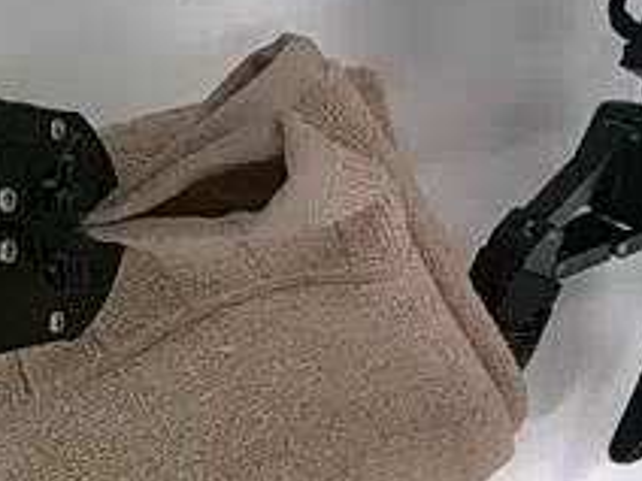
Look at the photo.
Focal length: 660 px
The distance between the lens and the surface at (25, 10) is 24.6 cm.
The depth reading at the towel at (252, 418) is 24.2 cm.
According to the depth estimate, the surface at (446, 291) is 24.8 cm from the camera.
